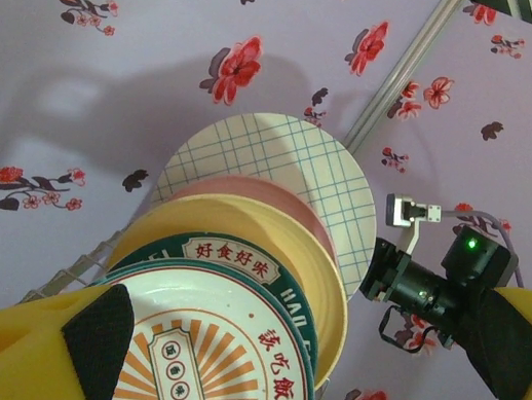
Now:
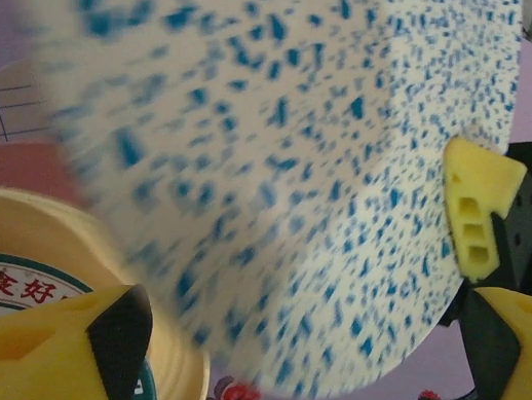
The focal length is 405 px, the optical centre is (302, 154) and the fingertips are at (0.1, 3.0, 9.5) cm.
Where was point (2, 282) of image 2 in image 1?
[225, 251]
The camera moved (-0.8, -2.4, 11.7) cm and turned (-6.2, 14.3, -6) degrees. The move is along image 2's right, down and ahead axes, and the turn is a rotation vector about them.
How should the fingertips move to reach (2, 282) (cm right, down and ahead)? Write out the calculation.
Match in image 1: (225, 251)
Lens distortion: small
Without the rotation = (225, 251) rotated by (6.2, -14.3, 6) degrees = (107, 197)
Parallax in x = 107 − 2 = 105 px
Pixels from centre = 107 − 302 = -195 px
Depth = (focal length × move right − pixels from centre × move ahead) ÷ parallax = (405 × (-0.8) − (-195) × 11.7) ÷ 105 = (-324 − (-2281.5)) ÷ 105 = 1957.5 ÷ 105 = 18.6 cm
Right of the camera ≈ -13.9 cm
Down from the camera ≈ 6.0 cm
From the fingertips = (right, down, depth) − fingertips = (-13.9, 6.0, 18.6) − (0.1, 3.0, 9.5) = (-14.0, 3.0, 9.1) cm
If I closed now, would that point be between the fingertips? no
